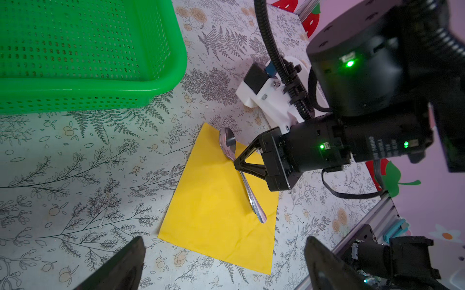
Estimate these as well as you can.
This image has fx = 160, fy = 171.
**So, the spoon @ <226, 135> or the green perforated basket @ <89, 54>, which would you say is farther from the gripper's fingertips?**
The green perforated basket.

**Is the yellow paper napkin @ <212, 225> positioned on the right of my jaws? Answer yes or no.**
No.

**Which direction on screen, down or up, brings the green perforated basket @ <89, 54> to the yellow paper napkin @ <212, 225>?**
Down.

